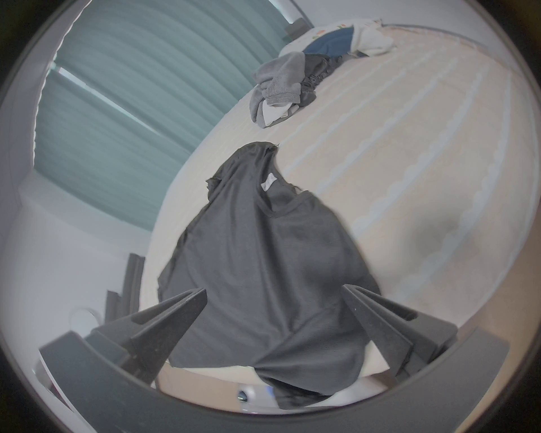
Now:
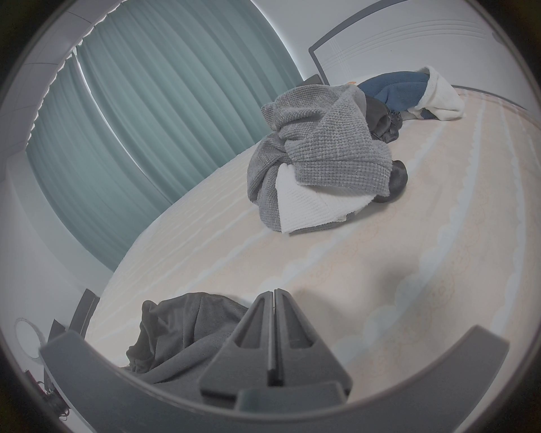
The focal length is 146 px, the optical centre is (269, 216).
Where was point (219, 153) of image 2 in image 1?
[222, 101]
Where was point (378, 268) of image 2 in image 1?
[293, 124]
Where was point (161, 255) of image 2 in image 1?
[204, 170]
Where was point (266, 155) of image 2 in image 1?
[257, 97]
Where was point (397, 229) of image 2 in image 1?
[303, 113]
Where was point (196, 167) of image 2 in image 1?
[204, 118]
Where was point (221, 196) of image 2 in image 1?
[235, 127]
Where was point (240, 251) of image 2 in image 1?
[251, 140]
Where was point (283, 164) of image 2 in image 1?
[265, 100]
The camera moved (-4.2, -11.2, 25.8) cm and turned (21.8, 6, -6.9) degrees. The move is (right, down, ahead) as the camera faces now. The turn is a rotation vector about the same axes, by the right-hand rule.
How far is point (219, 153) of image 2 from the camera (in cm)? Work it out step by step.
In image 1: (222, 101)
Lens distortion: too large to triangulate
Estimated depth: about 118.3 cm
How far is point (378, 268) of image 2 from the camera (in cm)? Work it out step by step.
In image 1: (293, 124)
Lens distortion: too large to triangulate
Estimated depth: about 8.7 cm
